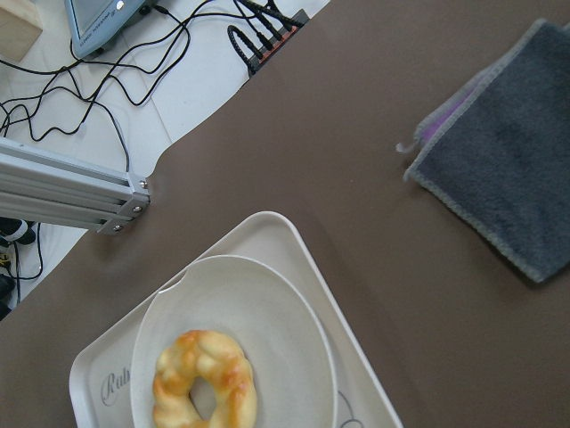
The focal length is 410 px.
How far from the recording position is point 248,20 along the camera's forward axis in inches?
21.16

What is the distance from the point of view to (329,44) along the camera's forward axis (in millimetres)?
347

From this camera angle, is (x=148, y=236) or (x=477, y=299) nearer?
(x=477, y=299)

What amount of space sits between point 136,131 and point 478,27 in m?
0.491

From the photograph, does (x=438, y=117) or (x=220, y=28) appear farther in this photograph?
(x=220, y=28)

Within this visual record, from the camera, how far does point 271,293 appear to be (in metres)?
0.327

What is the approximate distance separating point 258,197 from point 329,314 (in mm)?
117

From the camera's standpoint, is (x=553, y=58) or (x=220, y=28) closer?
(x=553, y=58)

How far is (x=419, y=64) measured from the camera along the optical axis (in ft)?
1.000

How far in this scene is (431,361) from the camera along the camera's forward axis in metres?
0.269

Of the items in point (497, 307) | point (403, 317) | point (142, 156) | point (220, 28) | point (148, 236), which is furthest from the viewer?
point (142, 156)

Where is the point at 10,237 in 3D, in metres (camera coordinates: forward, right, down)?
(0.771, -0.518, 0.047)

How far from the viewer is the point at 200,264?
0.351m

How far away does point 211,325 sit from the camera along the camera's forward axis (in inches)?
13.85

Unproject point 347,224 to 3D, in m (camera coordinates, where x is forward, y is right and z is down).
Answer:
(0.313, 0.047, 0.009)

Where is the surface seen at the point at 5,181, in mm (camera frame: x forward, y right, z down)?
(316, -216, -24)

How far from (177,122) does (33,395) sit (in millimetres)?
381

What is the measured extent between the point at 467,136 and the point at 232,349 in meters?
0.232

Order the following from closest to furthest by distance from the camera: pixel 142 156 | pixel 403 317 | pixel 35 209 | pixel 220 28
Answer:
pixel 403 317, pixel 35 209, pixel 220 28, pixel 142 156

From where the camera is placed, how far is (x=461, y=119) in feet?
0.913

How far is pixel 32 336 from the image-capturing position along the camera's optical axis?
49.3cm

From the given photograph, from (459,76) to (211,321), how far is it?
272 millimetres

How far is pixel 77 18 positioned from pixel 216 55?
319 mm
